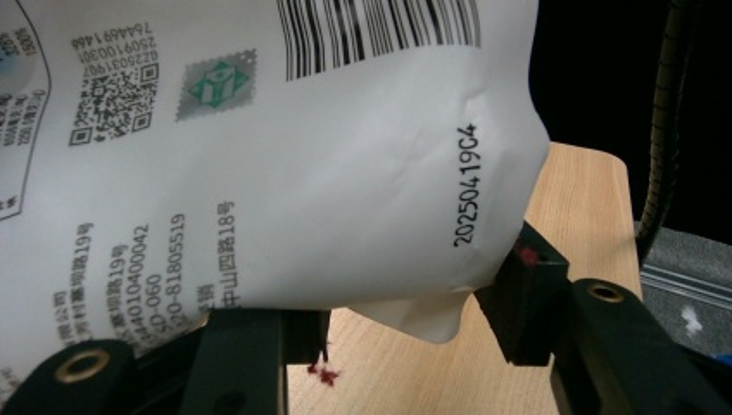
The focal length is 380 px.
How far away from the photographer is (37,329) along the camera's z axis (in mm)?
68

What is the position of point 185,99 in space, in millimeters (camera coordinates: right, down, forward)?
(-37, -22, 76)

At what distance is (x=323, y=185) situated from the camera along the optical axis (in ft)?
0.205

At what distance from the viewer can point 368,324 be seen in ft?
0.683

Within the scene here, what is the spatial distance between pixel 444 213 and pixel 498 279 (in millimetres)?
27

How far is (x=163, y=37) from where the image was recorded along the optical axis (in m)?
0.079

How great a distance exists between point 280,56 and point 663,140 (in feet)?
0.743

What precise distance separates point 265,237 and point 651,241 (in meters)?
0.297

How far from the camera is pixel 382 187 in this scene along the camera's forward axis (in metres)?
0.062

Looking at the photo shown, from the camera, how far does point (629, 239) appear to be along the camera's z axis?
0.877 ft

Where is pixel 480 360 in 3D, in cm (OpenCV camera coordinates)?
(5.8, 7.8, 19.1)

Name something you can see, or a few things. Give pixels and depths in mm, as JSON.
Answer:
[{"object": "pouch", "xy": [301, 173], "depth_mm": 65}]

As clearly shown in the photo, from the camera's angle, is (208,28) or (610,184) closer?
(208,28)

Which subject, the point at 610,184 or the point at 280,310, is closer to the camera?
the point at 280,310

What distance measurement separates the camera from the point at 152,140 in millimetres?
75

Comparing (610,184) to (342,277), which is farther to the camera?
(610,184)

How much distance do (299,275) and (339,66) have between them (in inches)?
1.52

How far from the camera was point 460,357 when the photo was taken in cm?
19.2
